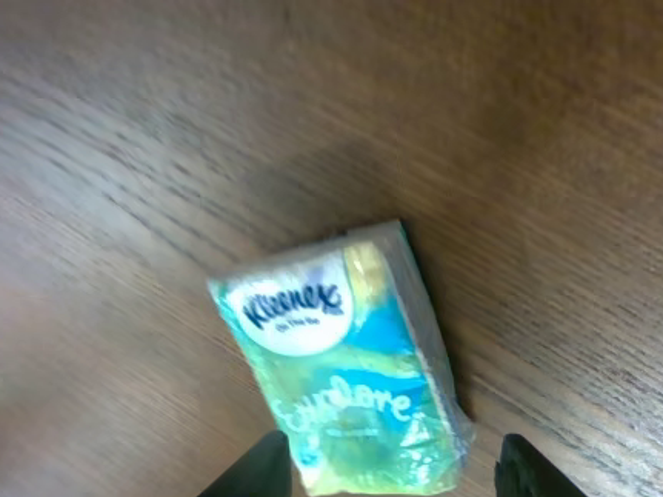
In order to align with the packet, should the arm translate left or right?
left
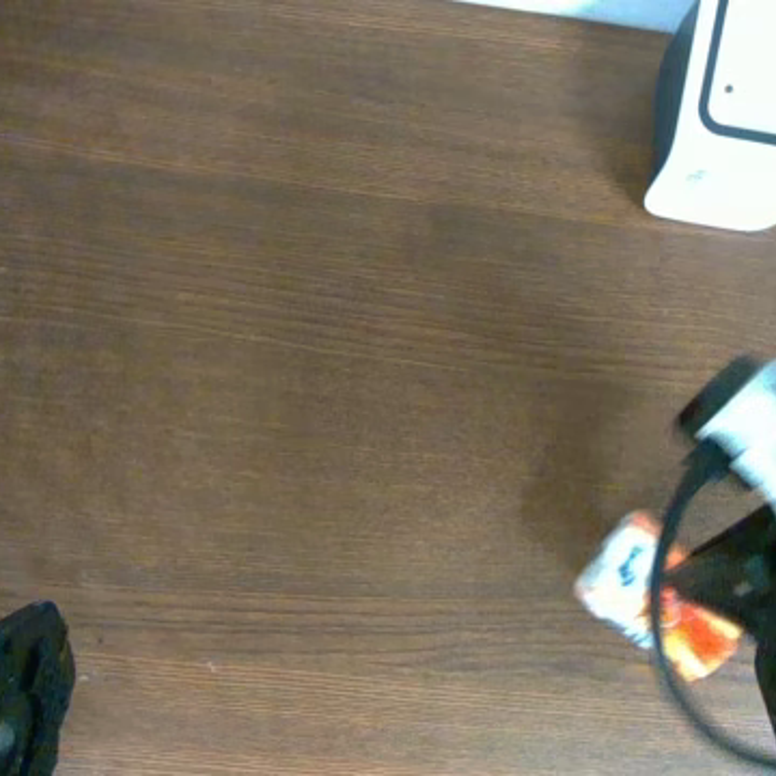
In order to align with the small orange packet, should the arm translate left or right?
right
